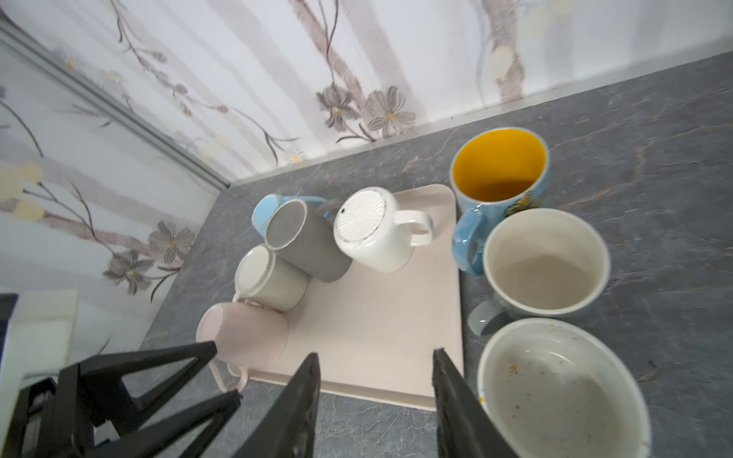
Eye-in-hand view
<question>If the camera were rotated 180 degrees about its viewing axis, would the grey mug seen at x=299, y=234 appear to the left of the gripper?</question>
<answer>no</answer>
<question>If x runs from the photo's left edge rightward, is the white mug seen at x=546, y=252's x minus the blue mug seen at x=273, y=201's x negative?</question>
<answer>no</answer>
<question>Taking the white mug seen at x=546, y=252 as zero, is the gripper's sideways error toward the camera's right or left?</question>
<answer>left</answer>
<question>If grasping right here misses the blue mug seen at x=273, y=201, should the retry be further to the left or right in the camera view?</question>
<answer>left</answer>
